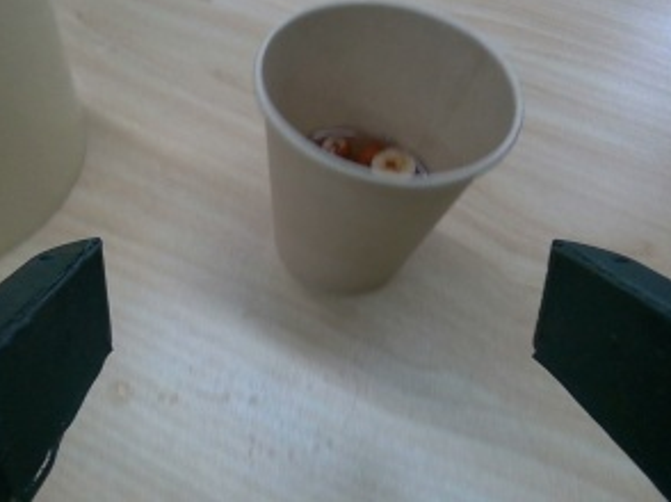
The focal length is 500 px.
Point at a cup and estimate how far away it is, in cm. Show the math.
Pixel: (373, 67)
Opposite edges: (376, 3), (409, 254)
Size in the image = √((409 − 376)² + (254 − 3)²) = 253 px
True size ≈ 8.4 cm
Distance = focal length × true size / size in the image = 500 × 8.4 / 253 = 16.6 cm
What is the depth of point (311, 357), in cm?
17.6
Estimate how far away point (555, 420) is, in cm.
16.8
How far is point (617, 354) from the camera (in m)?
0.076
